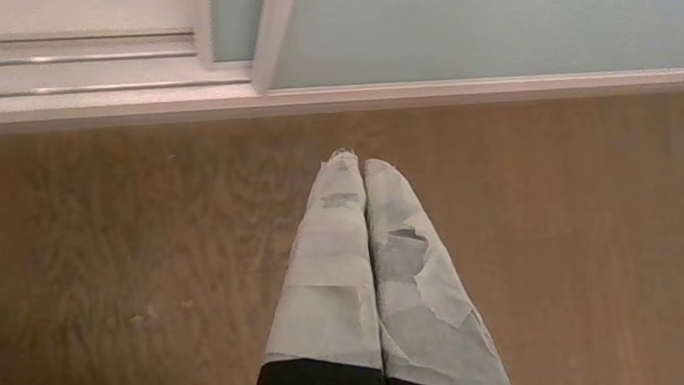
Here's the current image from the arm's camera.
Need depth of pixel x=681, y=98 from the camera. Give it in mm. 1089 millimetres
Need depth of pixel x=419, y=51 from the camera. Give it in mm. 700 millimetres
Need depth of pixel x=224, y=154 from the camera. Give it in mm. 848 millimetres
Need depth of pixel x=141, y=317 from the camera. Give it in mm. 790 millimetres
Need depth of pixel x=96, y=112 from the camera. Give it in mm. 753 millimetres
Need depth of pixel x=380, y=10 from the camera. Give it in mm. 565 millimetres
